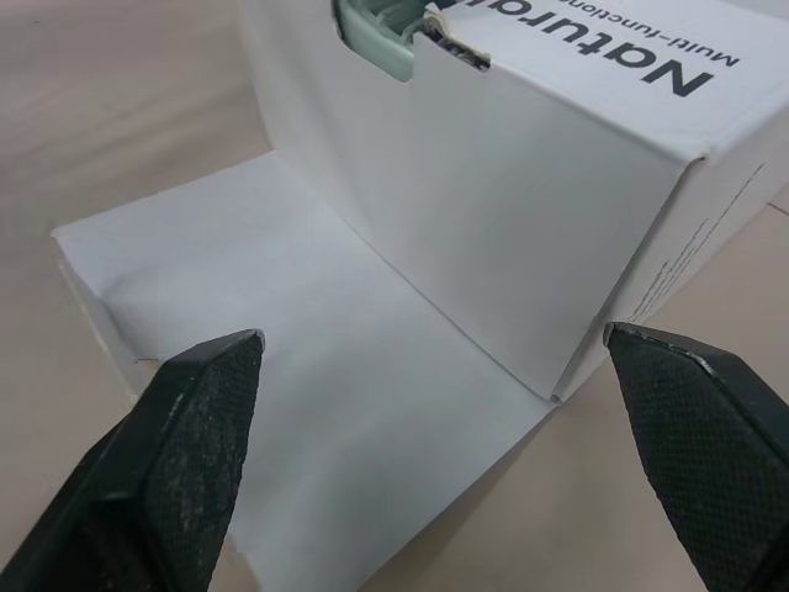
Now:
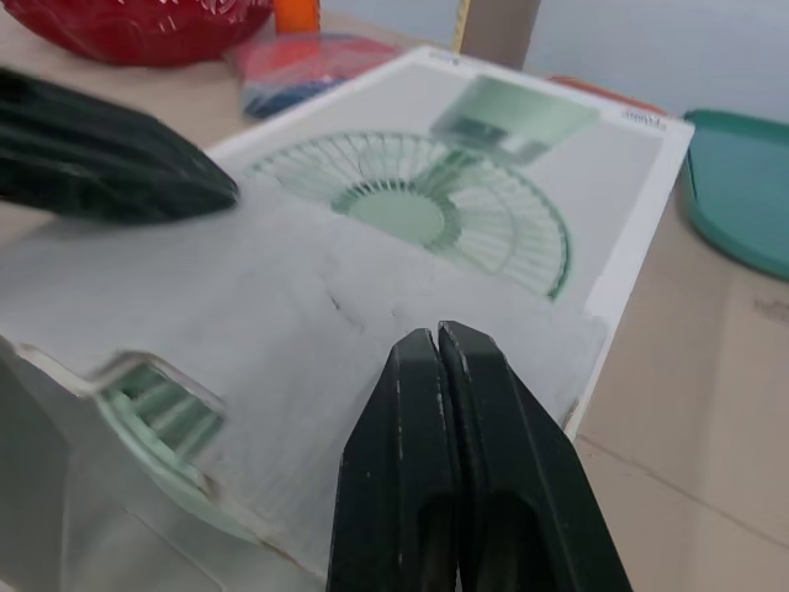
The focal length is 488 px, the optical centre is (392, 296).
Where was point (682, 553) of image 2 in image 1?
out of view
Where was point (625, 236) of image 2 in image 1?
out of view
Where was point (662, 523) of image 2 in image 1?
out of view
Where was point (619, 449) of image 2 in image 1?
out of view
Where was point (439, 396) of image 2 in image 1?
on the gripper
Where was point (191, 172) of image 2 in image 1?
out of view
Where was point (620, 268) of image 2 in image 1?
out of view
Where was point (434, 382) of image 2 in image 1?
on the gripper
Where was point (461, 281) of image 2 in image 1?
out of view
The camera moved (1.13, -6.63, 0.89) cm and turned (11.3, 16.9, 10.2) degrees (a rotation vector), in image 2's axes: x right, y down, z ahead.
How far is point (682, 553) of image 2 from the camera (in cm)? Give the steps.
Same point in image 1: out of view, so can't triangulate
Depth by eye ≈ 17.0 cm
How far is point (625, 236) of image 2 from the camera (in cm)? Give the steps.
Same point in image 1: out of view, so can't triangulate
Depth by eye ≈ 15.6 cm
